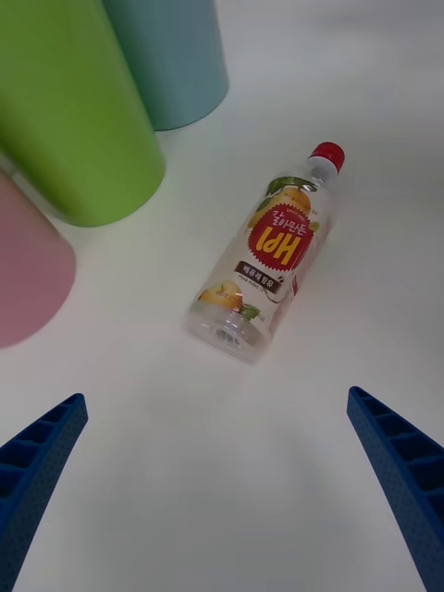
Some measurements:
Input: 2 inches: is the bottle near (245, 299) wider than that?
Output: yes
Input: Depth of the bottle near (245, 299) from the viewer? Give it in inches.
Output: 10.1 inches
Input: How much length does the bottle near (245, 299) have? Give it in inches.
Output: 8.3 inches
